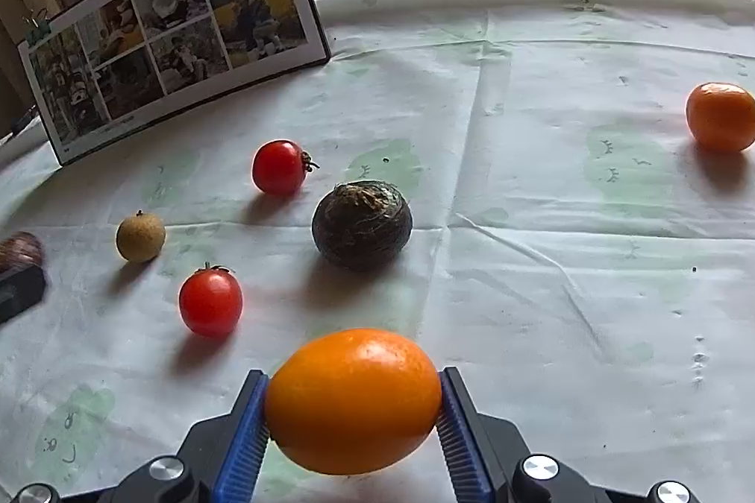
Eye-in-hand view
Looking from the camera, where would a wedge on the orange located at <355, 399> stop it from drifting sideways into the tan round fruit located at <139, 234>, right or left? -> left
Would the lens need a longer focus distance for the tan round fruit located at <139, 234> than for the orange located at <355, 399>? -> yes
With sorted(objs, key=lambda o: o.x), would the tan round fruit located at <139, 234> appear before or after a detection at the image's centre column? -> before
In OpenGL-style texture coordinates with v = 0 at the bottom of the image, which has the smaller v, the orange located at <355, 399> or the tan round fruit located at <139, 234>? -> the orange
